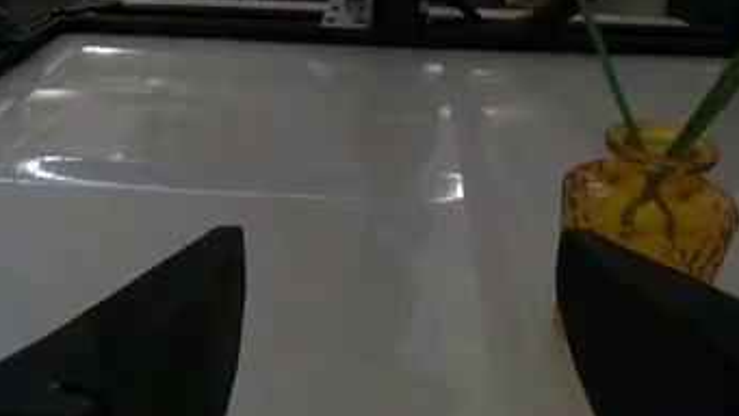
range to pixel column 566, row 354: 337 mm
pixel column 284, row 230–pixel column 581, row 131 distance: 273 mm
depth difference (pixel column 581, row 131 farther than pixel column 707, row 226): 277 mm
